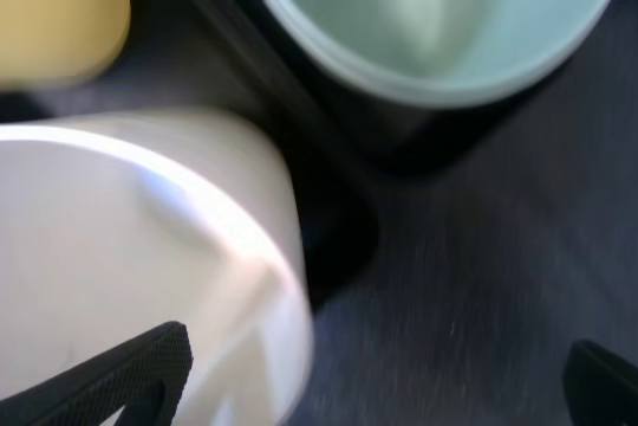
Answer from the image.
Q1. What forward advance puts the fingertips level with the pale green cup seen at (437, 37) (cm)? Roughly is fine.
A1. 10 cm

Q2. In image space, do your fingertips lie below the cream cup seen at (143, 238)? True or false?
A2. true

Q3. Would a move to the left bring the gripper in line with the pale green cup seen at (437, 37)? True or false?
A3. false

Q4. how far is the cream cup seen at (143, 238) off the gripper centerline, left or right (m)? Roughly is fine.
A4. left 0.09 m

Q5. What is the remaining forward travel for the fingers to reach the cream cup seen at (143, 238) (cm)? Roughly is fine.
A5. 5 cm

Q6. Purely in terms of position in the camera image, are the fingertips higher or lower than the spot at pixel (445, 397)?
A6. higher

